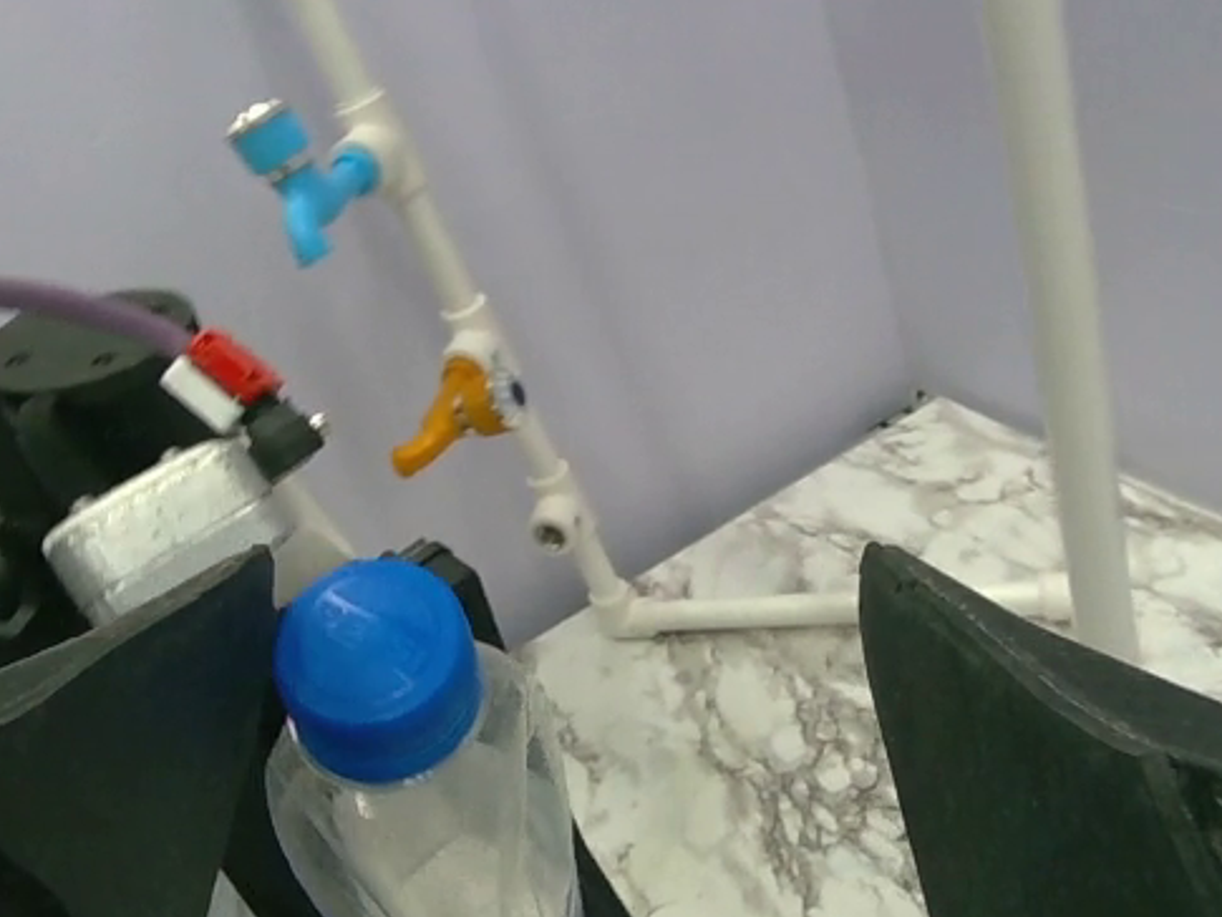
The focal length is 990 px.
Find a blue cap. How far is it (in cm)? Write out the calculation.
Pixel: (379, 676)
Edges: (343, 568), (412, 773)
Span in pixels = √((412 - 343)² + (773 - 568)²) = 216 px
Real span ≈ 3.5 cm
Depth = focal length × real span / span in pixels = 990 × 3.5 / 216 = 16.0 cm
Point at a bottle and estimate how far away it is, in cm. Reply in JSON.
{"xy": [411, 777], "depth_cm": 16.0}
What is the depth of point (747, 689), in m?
0.75
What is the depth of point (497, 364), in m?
0.68
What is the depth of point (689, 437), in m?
0.93
